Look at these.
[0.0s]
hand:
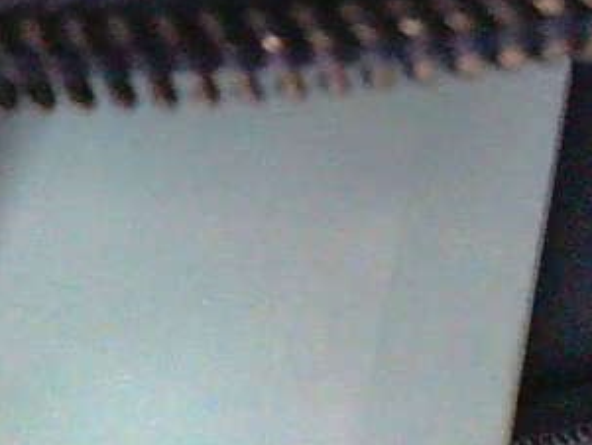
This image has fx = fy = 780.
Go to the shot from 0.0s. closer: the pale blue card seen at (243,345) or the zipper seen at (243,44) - the zipper
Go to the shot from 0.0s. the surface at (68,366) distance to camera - 103 millimetres
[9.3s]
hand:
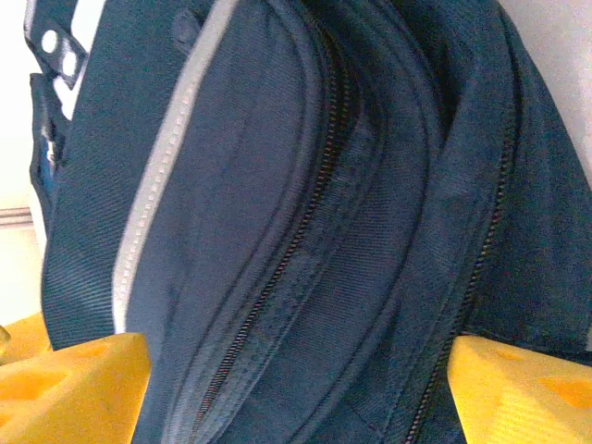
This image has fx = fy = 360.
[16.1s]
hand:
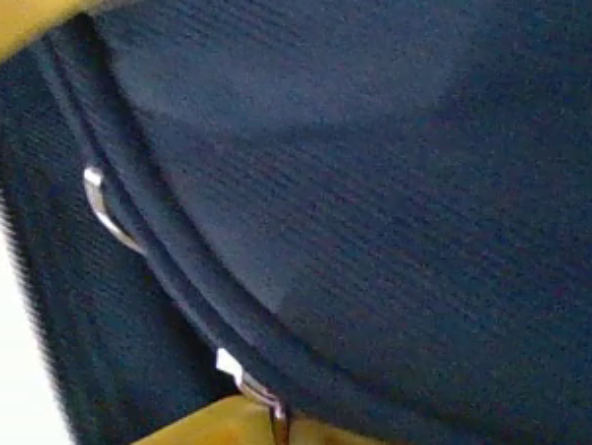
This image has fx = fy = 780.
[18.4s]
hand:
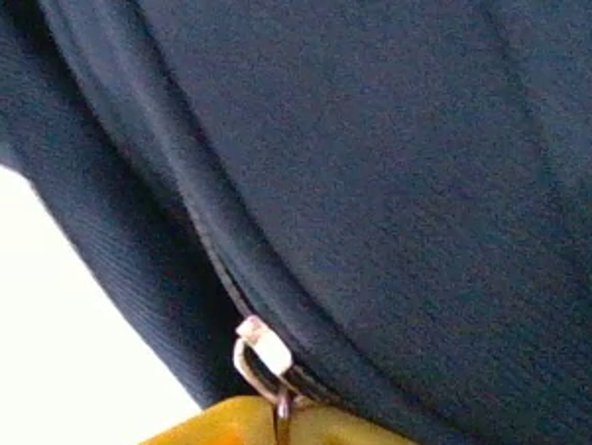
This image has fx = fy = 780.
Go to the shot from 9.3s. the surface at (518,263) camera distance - 102 millimetres
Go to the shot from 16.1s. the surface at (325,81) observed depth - 78 millimetres
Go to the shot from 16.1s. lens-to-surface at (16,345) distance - 199 millimetres
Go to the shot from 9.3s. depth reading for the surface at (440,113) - 103 millimetres
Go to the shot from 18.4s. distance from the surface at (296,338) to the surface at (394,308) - 12 millimetres
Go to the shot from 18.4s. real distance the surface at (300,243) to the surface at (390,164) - 13 millimetres
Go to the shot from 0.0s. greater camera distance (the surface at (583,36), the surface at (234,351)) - the surface at (234,351)
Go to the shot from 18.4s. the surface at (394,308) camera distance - 81 millimetres
